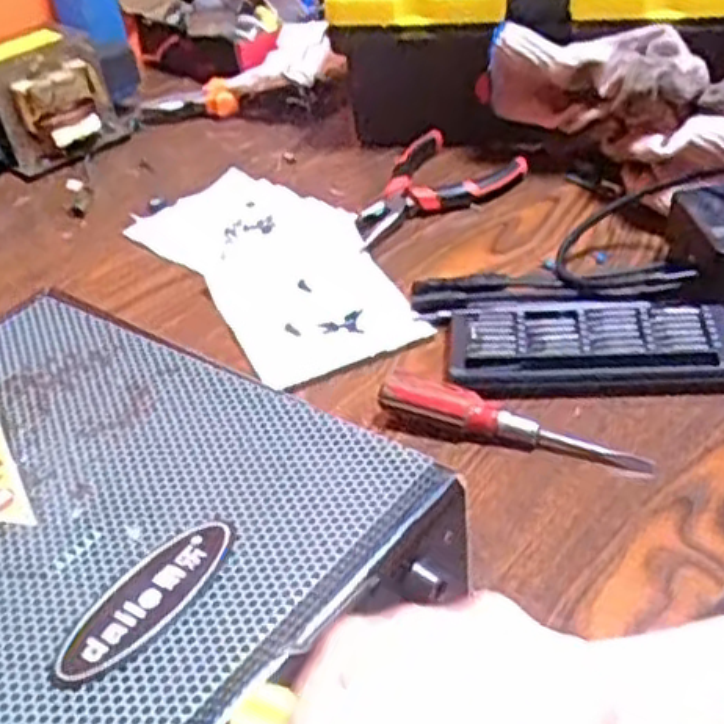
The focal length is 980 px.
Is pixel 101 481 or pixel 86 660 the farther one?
pixel 101 481

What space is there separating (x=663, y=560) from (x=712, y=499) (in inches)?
1.86

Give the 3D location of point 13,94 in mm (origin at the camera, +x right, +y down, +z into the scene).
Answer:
(-253, -194, 738)

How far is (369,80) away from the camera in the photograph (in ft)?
2.389

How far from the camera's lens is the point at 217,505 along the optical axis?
0.340m

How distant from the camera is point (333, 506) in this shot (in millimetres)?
333

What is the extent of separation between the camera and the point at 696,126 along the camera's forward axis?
0.589m

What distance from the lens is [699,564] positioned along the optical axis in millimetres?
424

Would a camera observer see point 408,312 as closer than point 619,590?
No

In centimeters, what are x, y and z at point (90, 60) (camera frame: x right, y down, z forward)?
(-20.6, -22.9, 76.9)

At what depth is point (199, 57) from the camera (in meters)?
0.857

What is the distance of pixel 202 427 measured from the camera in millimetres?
373

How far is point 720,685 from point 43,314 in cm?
32.1

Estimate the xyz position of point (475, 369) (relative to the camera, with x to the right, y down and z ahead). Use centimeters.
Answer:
(6.2, 0.4, 52.5)

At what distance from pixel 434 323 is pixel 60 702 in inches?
13.43

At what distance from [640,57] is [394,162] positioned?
19.0 centimetres

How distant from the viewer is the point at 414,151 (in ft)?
2.373

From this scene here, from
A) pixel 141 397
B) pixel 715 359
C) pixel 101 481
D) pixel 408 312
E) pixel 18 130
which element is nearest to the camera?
pixel 101 481

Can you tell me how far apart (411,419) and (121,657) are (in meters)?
0.239

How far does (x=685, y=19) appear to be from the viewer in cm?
65.2

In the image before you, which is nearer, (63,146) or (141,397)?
(141,397)

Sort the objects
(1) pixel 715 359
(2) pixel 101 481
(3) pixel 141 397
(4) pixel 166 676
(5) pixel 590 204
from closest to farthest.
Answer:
(4) pixel 166 676, (2) pixel 101 481, (3) pixel 141 397, (1) pixel 715 359, (5) pixel 590 204

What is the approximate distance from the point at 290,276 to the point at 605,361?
0.214 meters
